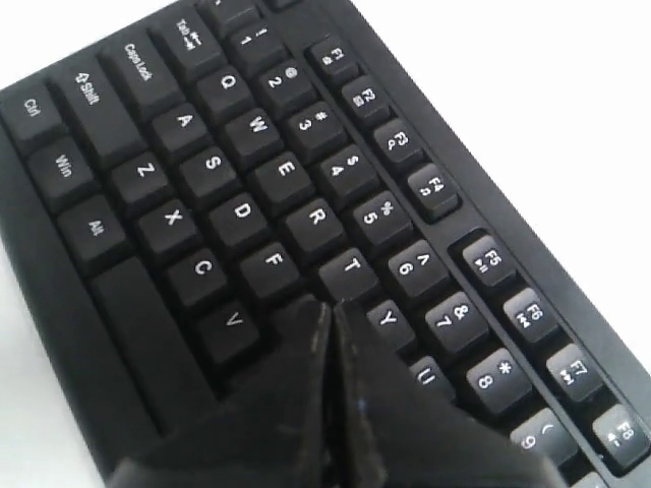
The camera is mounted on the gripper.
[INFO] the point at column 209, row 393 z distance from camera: 5 in
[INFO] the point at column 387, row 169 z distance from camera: 6 in
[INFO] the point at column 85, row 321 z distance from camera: 6 in
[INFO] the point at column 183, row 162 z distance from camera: 6 in
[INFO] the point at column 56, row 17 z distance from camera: 8 in
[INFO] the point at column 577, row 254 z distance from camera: 7 in
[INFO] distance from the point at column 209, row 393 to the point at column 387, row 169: 3 in
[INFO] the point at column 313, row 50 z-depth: 7 in
